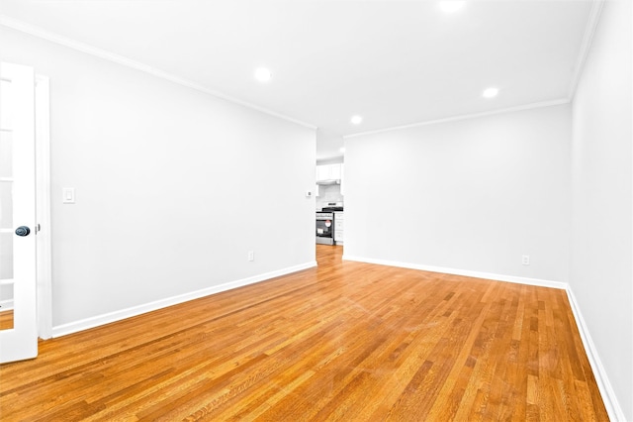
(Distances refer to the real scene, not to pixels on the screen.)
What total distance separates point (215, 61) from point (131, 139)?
3.64 feet

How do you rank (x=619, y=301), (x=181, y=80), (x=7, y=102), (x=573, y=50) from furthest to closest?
(x=181, y=80) > (x=573, y=50) > (x=7, y=102) > (x=619, y=301)

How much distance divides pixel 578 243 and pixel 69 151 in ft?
15.9

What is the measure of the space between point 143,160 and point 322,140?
3872mm

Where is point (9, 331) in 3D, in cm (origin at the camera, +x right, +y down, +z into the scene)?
(-212, 83, 202)

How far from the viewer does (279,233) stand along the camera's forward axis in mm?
4504

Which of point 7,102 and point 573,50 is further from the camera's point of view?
point 573,50

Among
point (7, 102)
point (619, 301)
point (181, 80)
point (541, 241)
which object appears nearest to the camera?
point (619, 301)

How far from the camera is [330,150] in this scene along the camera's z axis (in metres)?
7.20

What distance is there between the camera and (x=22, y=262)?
207 cm

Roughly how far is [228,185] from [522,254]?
4122 mm

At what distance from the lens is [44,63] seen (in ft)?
7.73

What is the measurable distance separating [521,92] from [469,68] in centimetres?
115

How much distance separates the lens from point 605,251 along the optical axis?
5.89 ft

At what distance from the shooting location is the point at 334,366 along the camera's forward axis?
77.9 inches

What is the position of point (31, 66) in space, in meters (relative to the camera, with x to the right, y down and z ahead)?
(-2.14, -1.08, 2.19)

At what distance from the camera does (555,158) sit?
3844 mm

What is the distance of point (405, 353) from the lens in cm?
216

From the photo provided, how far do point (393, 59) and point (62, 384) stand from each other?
3.49 metres

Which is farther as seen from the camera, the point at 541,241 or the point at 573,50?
the point at 541,241

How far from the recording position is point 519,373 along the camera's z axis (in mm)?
1896

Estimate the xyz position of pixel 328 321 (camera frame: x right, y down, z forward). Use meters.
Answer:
(0.12, 1.03, 2.73)
